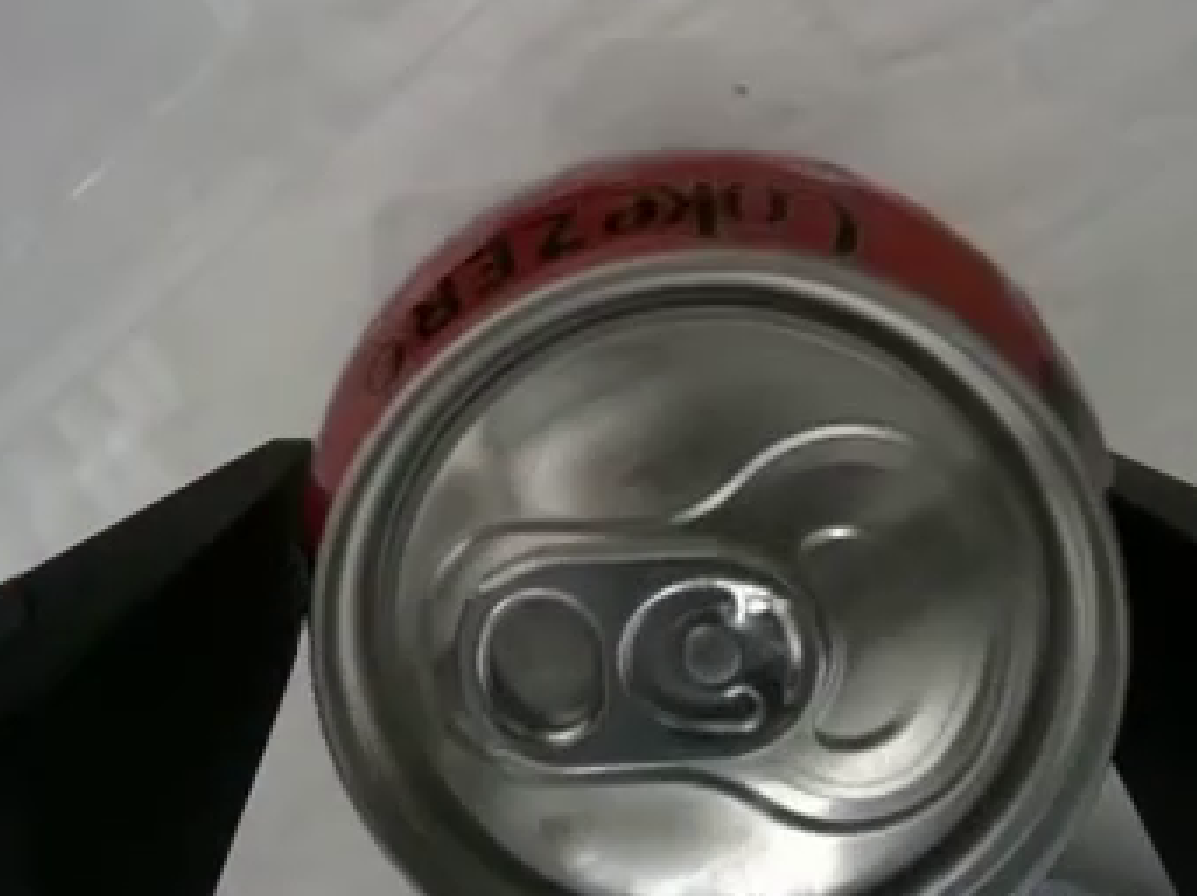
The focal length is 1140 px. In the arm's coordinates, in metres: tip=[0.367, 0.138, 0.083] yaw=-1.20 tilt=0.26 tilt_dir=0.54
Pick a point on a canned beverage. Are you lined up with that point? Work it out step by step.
Canned beverage: pixel (726, 593)
Where the gripper would land: (664, 485)
Error right in the picture ≈ 0.003 m
Error up in the picture ≈ 0.001 m
Picture right, in the arm's axes = (cos(yaw), sin(yaw)) = (cos(-1.20), sin(-1.20)) = (0.362, -0.932)
Picture up, in the arm's axes = (-sin(yaw), cos(yaw)) = (0.932, 0.362)
Move = error right × picture right + error up × picture up = 0.003 × (0.362, -0.932) + 0.001 × (0.932, 0.362) = (0.002, -0.002) m
Target = tip + move = (0.367, 0.138) + (0.002, -0.002) = (0.369, 0.136) m
Length of the move = √(0.002² + (-0.002)²) = 0.003 m
Lined up (within 0.02 m)? 0.003 < 0.02, so yes
